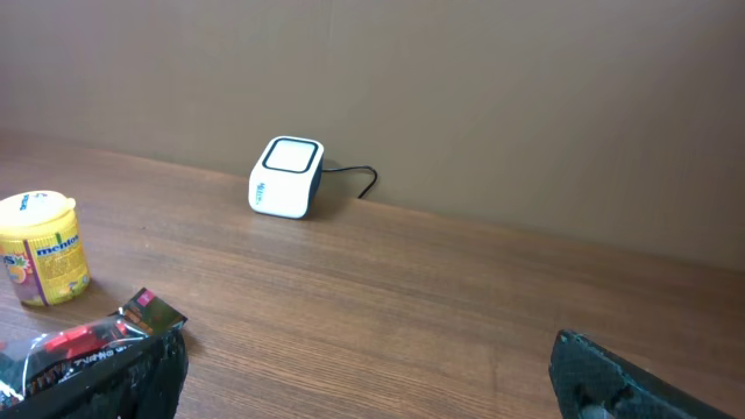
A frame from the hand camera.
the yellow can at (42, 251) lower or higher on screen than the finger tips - higher
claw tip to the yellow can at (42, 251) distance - 358 mm
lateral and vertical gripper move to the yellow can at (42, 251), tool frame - 280 mm to the left, 95 mm down
